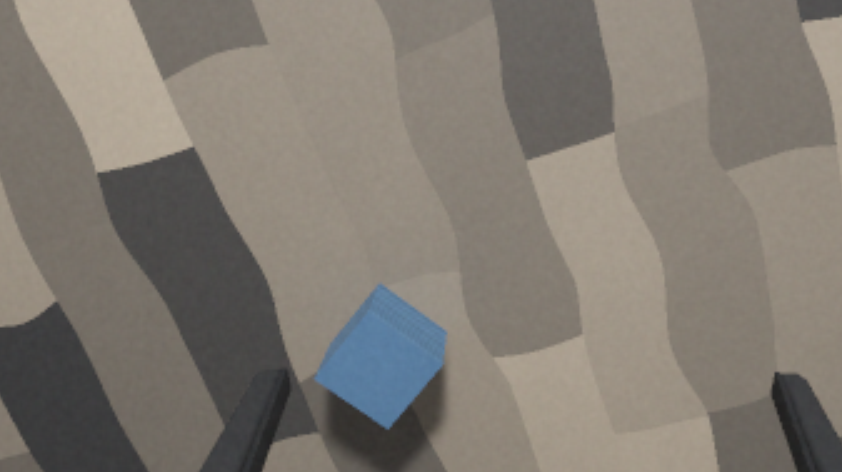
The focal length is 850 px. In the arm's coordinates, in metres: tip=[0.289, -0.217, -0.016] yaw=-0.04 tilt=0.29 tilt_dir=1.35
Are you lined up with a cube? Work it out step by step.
Cube: pixel (383, 355)
Spot straight below the gripper: (515, 243)
Gap right in the image ≈ -0.030 m
Gap up in the image ≈ -0.021 m
Image right, in the arm's axes = (cos(yaw), sin(yaw)) = (cos(-0.04), sin(-0.04)) = (0.999, -0.040)
Image up, in the arm's axes = (-sin(yaw), cos(yaw)) = (0.040, 0.999)
Move = gap right × image right + gap up × image up = -0.030 × (0.999, -0.040) + (-0.021) × (0.040, 0.999) = (-0.031, -0.020) m
New position = tip + move = (0.289, -0.217) + (-0.031, -0.020) = (0.258, -0.237) m
Length of the move = √((-0.031)² + (-0.020)²) = 0.037 m
Lined up (within 0.02 m)? 0.037 ≥ 0.02, so no
